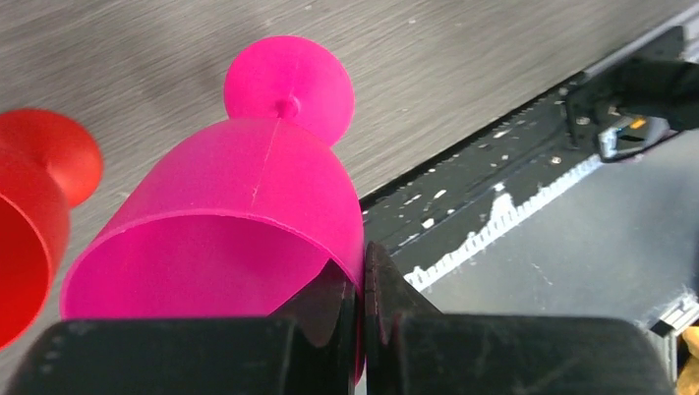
Along the optical axis, point column 344, row 31 lies beyond point column 191, row 197 by 0.250m.
As far as I can tell, point column 656, row 272 is 0.666m from the camera.
When point column 217, row 324 and point column 628, row 209 are compared by camera distance, the farther is point column 628, row 209.
The real-world distance between point column 252, row 6 and point column 217, row 324 is approximately 0.329m.
Measured from the camera, point column 252, row 6 is 0.319m away.
Point column 223, row 292 appears at a camera distance of 0.155m.
